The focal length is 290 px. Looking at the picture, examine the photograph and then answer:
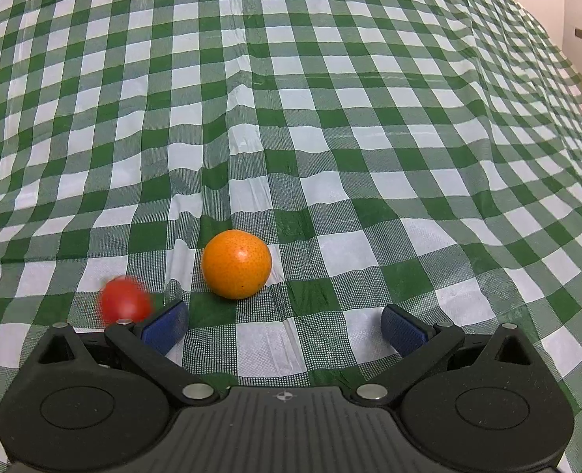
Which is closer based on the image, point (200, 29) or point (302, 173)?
point (302, 173)

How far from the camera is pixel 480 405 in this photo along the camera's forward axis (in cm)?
4.4

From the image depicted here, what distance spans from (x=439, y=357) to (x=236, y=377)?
89 mm

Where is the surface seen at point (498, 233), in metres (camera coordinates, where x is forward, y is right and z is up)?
(0.200, 0.172, 0.002)

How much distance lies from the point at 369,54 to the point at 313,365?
1.125ft

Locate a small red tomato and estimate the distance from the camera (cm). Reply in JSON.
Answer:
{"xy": [125, 298], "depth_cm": 12.0}

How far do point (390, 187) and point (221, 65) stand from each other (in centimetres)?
22.5

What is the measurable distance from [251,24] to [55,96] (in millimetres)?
259

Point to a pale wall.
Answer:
(573, 19)

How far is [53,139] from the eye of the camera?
0.235 m

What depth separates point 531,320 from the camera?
0.131m

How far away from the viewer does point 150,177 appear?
0.229 meters

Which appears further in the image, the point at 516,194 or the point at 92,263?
the point at 516,194

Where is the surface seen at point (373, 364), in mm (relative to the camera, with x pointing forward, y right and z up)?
(127, 40, -61)

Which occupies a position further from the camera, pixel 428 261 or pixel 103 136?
pixel 103 136

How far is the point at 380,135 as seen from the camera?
26.4 centimetres

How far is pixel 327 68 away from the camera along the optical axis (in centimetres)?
29.3

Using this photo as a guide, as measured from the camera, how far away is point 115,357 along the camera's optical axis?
0.075 metres

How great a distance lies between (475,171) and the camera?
0.239 meters

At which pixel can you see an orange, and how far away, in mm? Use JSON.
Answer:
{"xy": [236, 263], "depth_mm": 149}
